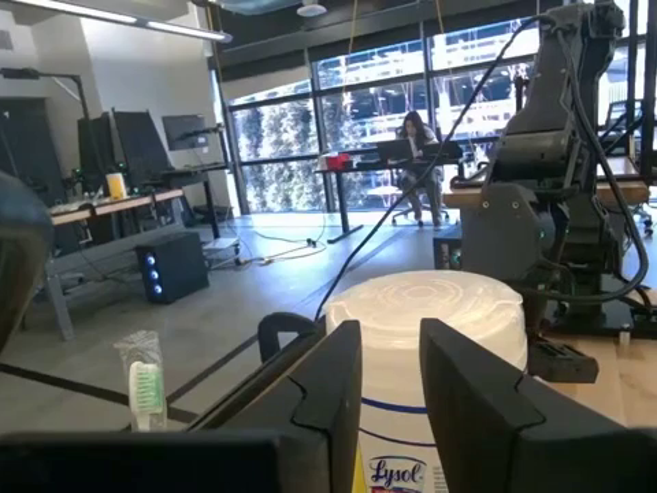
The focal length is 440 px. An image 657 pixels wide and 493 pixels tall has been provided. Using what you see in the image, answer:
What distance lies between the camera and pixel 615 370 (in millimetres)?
499

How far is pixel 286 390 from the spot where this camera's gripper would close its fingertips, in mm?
47

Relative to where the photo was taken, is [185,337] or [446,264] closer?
[446,264]

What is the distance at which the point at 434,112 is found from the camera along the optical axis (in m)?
4.579

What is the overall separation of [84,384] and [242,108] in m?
3.889

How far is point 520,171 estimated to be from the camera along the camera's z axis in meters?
0.403

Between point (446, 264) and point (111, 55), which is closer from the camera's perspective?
point (446, 264)

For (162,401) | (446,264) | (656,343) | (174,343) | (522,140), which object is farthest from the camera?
(174,343)

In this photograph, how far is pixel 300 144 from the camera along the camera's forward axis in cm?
533.6

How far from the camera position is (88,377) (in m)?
2.671

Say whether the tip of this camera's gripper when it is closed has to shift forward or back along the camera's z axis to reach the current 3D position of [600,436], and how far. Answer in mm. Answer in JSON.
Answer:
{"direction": "back", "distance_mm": 68}

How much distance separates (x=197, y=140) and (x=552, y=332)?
4.387m

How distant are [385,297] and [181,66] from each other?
5.934m

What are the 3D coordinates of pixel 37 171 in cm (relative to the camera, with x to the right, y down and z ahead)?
(-293.8, -75.5, 462.6)

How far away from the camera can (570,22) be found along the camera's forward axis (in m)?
0.447

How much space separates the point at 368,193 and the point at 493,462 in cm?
498.2

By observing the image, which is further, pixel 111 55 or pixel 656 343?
pixel 111 55

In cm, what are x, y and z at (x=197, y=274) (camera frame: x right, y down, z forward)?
(-110.5, 23.9, 383.3)

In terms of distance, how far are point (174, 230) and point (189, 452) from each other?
4139 mm

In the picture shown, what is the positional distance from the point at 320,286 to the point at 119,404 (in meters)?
1.662

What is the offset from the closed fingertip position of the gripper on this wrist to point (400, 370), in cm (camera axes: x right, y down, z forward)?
(1.6, 3.6, 9.0)

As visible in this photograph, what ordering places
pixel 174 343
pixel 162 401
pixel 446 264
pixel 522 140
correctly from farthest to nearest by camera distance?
pixel 174 343 > pixel 446 264 > pixel 522 140 > pixel 162 401

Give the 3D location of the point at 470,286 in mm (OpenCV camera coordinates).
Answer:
(79, 22, 242)

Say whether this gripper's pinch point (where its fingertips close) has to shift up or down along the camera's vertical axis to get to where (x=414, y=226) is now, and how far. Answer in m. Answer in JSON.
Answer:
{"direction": "up", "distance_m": 0.236}

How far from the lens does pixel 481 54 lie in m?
4.249

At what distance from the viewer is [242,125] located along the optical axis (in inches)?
221.00

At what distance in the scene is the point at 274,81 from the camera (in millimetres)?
5309
